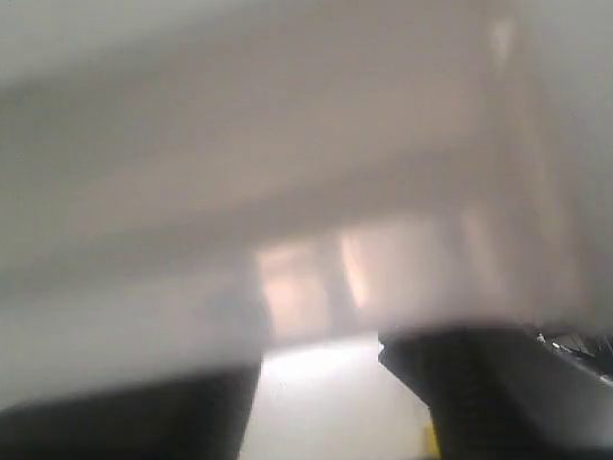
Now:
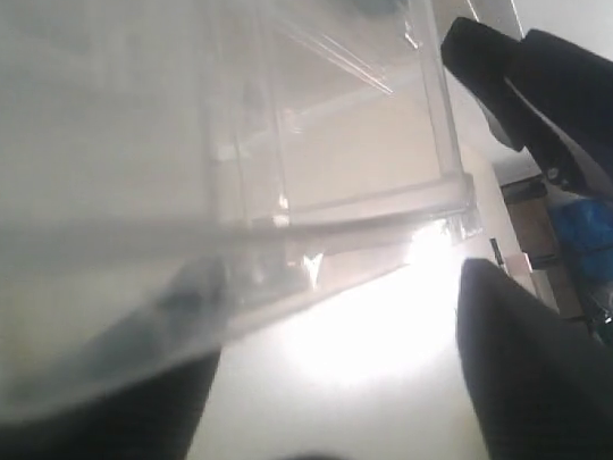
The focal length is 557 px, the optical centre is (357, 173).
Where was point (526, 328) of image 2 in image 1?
on the gripper
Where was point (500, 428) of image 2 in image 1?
on the gripper
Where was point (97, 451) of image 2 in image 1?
on the gripper
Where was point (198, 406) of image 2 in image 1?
on the gripper
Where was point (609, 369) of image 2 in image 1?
on the gripper
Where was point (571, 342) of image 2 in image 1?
on the gripper
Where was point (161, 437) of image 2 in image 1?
on the gripper
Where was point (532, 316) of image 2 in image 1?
on the gripper
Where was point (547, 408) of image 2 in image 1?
on the gripper
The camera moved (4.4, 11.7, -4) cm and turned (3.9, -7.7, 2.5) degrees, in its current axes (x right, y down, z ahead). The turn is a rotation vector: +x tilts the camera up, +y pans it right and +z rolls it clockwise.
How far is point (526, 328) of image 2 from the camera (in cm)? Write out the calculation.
Match in image 1: it moves with the camera, so can't triangulate
Depth by eye ≈ 8.8 cm
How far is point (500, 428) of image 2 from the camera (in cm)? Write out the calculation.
Match in image 1: it moves with the camera, so can't triangulate
Depth by eye ≈ 9.7 cm
